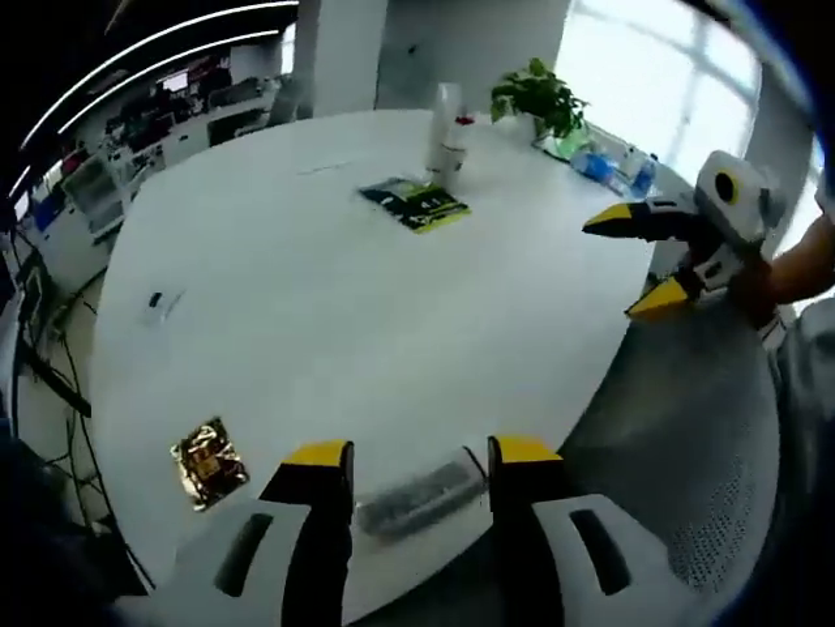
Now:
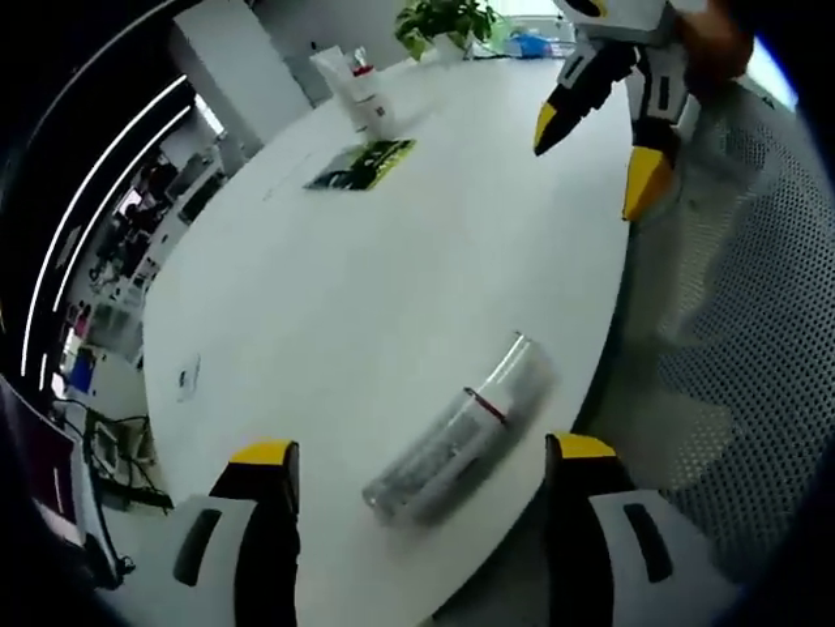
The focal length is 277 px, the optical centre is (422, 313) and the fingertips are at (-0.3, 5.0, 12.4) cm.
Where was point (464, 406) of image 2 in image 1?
[461, 460]
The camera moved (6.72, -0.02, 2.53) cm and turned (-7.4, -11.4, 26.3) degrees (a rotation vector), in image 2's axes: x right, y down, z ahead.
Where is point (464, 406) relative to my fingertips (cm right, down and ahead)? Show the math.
Match in image 1: (461, 460)
Lens distortion: too large to triangulate
Estimated depth ≈ 12.7 cm
Right of the camera ≈ 2.0 cm
Down from the camera ≈ 4.5 cm
Offset = (right, down, depth) − fingertips = (2.0, 4.5, 12.7) − (-0.3, 5.0, 12.4) = (2.3, -0.5, 0.3) cm
Between the fingers? maybe
